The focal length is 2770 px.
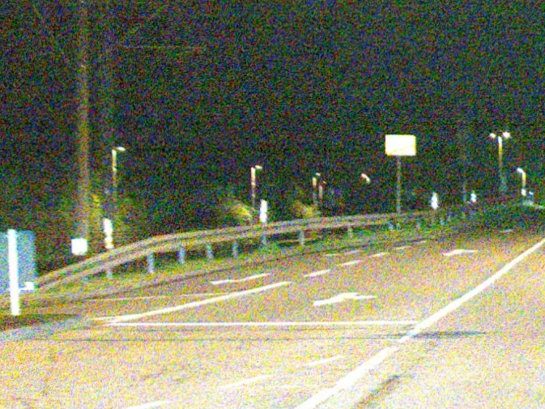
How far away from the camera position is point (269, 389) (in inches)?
886

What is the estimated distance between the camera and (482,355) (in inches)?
1062

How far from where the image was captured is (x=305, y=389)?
22.4 metres

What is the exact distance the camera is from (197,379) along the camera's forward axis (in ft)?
77.4

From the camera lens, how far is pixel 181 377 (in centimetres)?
2367
